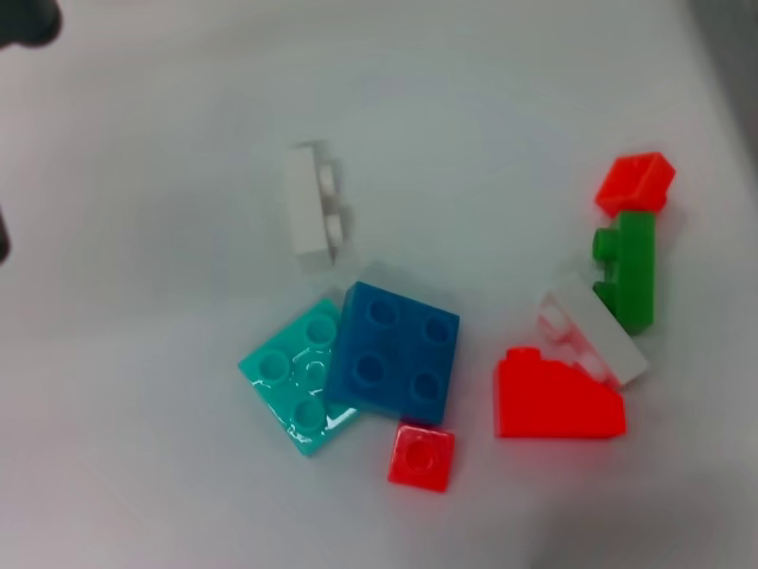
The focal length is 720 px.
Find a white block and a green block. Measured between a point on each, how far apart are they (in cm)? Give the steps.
White block: pixel (575, 317), depth ≈ 19.3 cm
Green block: pixel (624, 245), depth ≈ 19.8 cm
Offset in the image plane ≈ 2.4 cm
Depth offset = 19.8 − 19.3 = 0.5 cm
Total distance = √(offset in the image plane² + depth offset²) = √(2.4² + 0.5²) = 2.5 cm
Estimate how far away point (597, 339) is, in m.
0.19
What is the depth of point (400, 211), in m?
0.21
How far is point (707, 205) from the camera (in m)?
0.21
